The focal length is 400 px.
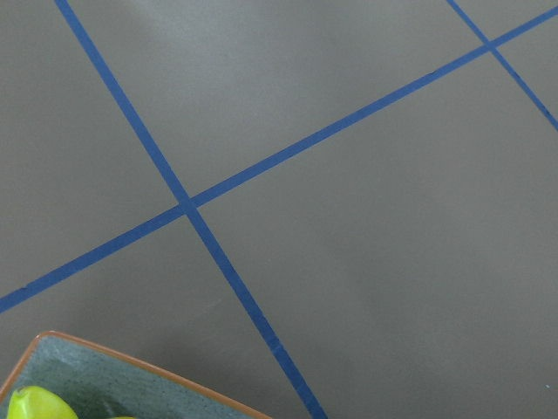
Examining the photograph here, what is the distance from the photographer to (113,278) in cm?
31.4

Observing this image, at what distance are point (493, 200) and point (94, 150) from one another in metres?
0.379

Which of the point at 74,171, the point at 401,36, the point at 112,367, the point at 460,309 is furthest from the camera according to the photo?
the point at 401,36

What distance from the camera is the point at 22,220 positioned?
1.032 feet

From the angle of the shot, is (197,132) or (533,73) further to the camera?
(533,73)

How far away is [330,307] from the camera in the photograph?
13.38 inches

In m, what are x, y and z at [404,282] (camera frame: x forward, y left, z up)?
(0.360, -0.112, -0.063)

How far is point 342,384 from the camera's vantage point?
32.2cm

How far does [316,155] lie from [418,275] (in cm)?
14.3

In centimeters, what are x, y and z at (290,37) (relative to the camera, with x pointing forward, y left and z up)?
(42.4, -1.2, 18.2)

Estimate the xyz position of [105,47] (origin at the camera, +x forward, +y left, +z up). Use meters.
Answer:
(0.377, 0.162, 0.153)

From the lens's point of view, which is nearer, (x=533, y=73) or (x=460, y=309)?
(x=460, y=309)

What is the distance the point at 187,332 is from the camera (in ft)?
1.024

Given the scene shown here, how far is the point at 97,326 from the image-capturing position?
301 mm

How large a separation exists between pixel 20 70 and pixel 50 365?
0.856 feet

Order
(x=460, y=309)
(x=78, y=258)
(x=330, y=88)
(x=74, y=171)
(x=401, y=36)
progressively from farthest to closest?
(x=401, y=36) > (x=330, y=88) > (x=460, y=309) > (x=74, y=171) > (x=78, y=258)

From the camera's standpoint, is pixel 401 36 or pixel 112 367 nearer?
pixel 112 367

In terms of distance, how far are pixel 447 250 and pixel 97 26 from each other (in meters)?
0.392

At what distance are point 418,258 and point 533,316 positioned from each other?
121mm

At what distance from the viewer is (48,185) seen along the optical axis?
327mm

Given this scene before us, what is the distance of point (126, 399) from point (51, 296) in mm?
108

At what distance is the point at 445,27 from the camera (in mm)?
474

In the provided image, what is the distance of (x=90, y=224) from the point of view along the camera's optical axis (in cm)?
32.4
